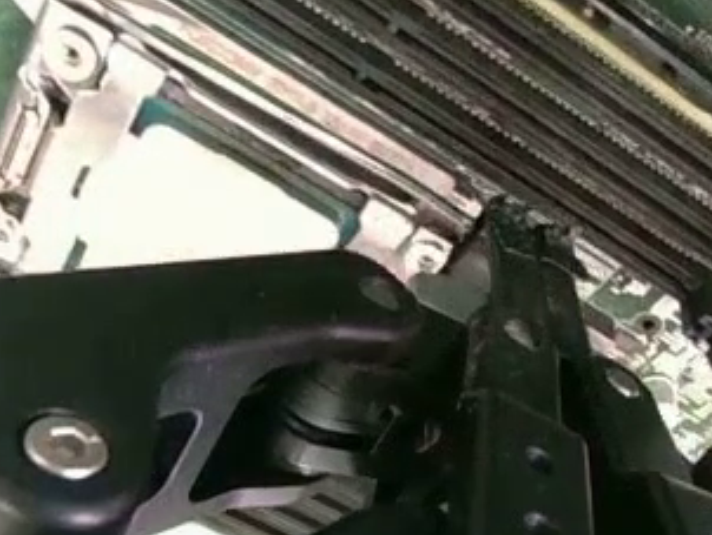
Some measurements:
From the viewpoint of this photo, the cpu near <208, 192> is 16.9 cm away.
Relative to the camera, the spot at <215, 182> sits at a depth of 16.7 cm.
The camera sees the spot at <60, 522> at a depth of 6.7 cm.
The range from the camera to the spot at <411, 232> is 16.9 cm.
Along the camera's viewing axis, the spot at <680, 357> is 18.0 cm out.
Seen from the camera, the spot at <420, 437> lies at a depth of 10.8 cm.
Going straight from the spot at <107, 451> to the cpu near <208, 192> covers 10.0 cm.
